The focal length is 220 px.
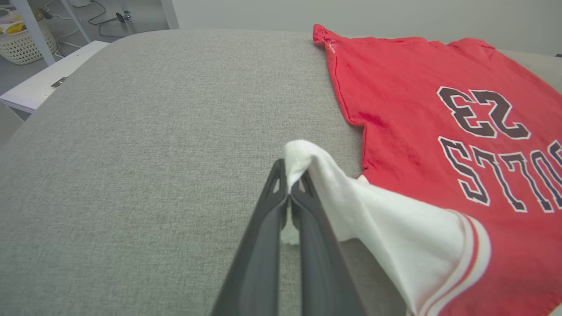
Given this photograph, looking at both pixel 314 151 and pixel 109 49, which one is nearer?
pixel 314 151

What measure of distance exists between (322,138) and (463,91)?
20.8cm

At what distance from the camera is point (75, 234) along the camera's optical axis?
14.7 centimetres

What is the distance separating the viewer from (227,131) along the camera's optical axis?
0.675ft

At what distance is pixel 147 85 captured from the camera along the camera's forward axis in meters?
0.248

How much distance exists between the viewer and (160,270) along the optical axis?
0.139m

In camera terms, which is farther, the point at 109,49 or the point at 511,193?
the point at 109,49

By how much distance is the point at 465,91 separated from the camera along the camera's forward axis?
0.261 metres

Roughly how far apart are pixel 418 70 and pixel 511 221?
21.0 cm

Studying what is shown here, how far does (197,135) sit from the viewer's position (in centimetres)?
20.2

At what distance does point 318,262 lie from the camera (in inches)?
2.37

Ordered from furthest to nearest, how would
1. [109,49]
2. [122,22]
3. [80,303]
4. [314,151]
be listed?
[122,22]
[109,49]
[80,303]
[314,151]

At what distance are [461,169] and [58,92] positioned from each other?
1.512 ft

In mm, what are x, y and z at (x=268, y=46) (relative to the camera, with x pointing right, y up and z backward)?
(-17, 155, -316)

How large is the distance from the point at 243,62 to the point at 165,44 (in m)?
0.137

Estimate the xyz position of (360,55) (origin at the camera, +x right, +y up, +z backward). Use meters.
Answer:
(0.114, 0.136, -0.302)

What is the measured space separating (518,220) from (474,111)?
0.127 m

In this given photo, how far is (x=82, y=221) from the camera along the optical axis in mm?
152

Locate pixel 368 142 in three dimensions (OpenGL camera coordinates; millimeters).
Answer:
(79, 8, -194)

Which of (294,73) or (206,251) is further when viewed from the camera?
(294,73)

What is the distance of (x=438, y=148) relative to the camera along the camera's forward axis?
0.203 metres

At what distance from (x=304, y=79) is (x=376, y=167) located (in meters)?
0.139

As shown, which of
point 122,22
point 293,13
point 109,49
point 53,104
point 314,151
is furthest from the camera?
point 122,22
